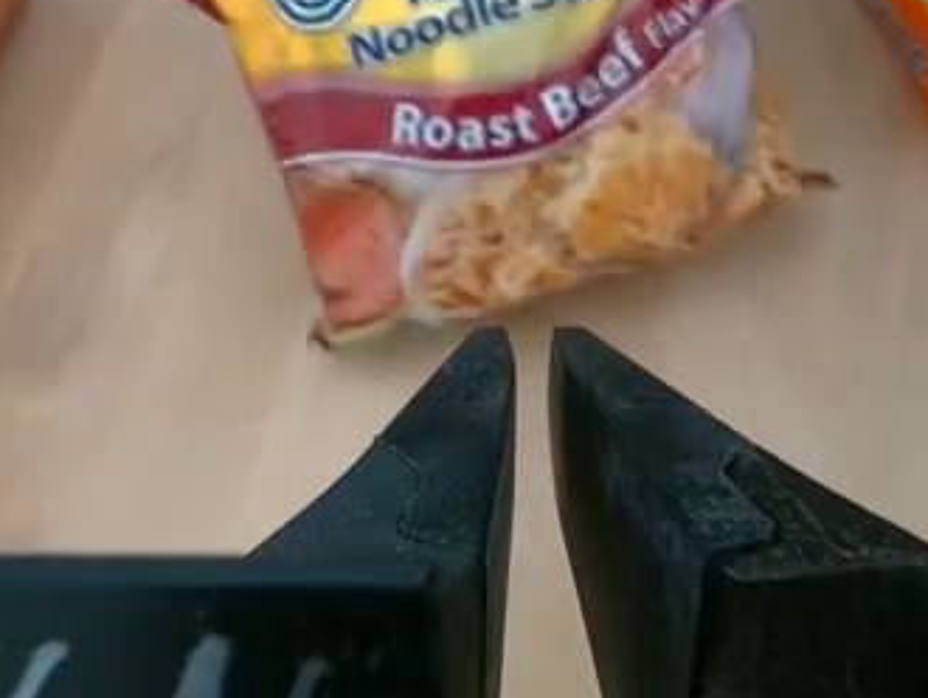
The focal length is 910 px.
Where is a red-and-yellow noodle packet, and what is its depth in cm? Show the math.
Location: (482, 15)
Edges: (277, 149), (737, 0)
Apparent size = √((737 − 277)² + (149 − 0)²) = 484 px
Physical size ≈ 11.1 cm
Depth = focal length × physical size / apparent size = 910 × 11.1 / 484 = 20.9 cm
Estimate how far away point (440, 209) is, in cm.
21.2
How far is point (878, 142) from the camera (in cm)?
24.4
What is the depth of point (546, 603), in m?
0.211
